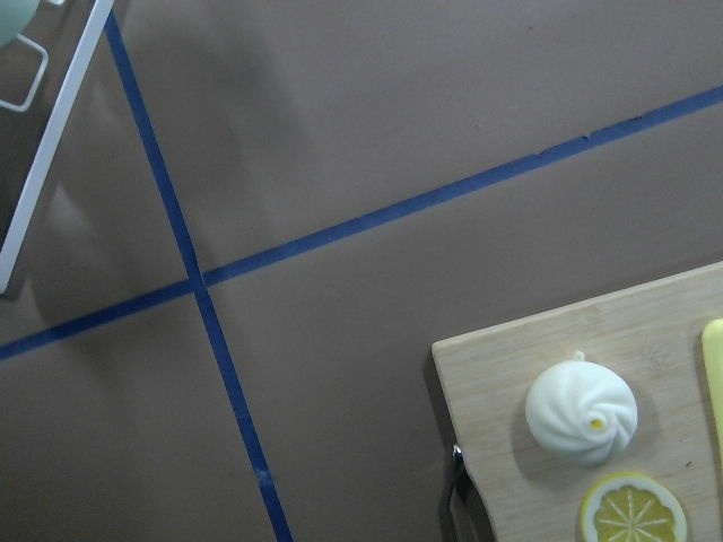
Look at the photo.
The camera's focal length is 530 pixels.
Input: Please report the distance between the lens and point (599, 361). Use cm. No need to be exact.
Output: ~31 cm.
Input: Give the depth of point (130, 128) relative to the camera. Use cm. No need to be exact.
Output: ~35 cm.
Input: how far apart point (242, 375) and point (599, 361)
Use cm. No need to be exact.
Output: ~22 cm.
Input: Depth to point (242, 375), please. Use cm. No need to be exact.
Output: ~34 cm.
